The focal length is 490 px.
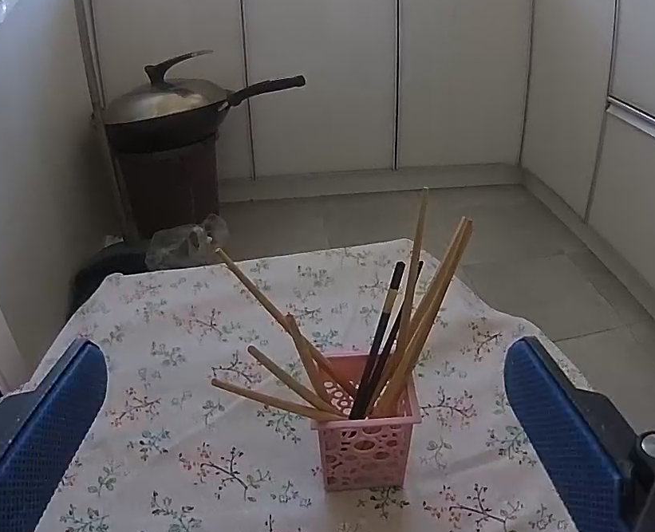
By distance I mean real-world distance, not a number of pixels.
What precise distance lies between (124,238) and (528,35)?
1.195m

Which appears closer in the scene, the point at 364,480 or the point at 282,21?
the point at 364,480

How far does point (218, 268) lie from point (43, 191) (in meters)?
0.476

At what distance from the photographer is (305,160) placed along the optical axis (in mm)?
1356

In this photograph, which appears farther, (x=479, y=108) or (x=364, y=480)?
(x=479, y=108)

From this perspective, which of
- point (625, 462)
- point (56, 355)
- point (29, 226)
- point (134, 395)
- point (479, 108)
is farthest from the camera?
point (479, 108)

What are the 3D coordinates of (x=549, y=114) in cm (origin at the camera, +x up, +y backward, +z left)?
(39.8, -120.3, -61.2)

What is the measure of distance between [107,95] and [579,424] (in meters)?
1.343

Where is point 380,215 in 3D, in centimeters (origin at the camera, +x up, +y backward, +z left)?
(13.7, -134.9, -14.5)

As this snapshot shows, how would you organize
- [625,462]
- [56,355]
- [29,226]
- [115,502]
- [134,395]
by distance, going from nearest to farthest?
[625,462], [115,502], [134,395], [56,355], [29,226]

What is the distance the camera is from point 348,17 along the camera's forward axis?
3.738 feet

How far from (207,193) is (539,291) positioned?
2.628 feet

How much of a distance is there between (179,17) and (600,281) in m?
1.224

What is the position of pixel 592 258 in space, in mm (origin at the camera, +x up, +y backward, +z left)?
(2, -1131, -677)

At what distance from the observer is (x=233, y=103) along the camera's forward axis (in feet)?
3.185

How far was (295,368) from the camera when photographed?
0.506 m

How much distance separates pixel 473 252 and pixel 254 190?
0.636 m

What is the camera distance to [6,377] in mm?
503

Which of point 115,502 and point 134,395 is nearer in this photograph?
point 115,502

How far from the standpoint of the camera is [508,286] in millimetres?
1059

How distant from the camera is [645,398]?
745 millimetres

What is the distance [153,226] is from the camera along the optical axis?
1129 millimetres

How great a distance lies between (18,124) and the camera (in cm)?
73.2
